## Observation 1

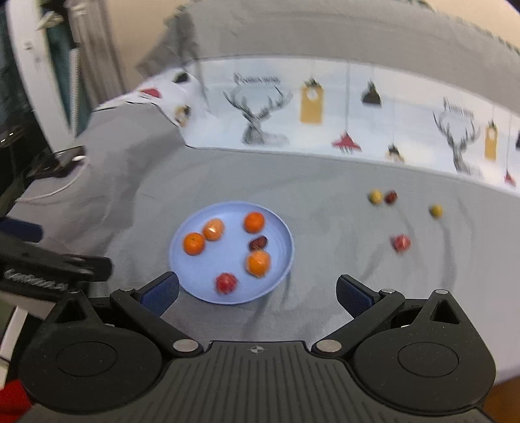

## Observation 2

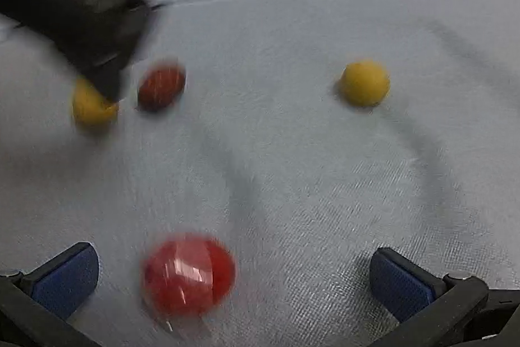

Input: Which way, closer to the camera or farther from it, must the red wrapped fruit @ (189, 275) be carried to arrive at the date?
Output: farther
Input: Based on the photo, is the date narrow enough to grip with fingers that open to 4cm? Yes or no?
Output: yes
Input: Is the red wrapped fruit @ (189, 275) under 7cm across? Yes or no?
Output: yes
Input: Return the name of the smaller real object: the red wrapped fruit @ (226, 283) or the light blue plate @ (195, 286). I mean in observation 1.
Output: the red wrapped fruit
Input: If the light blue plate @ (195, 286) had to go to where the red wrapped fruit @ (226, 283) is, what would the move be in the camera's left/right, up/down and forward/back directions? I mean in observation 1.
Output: 5.0cm to the right, 1.2cm up, 1.6cm back
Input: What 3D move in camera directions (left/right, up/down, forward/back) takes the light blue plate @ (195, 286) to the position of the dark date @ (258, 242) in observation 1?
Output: 9.7cm to the right, 6.4cm up, 4.2cm forward
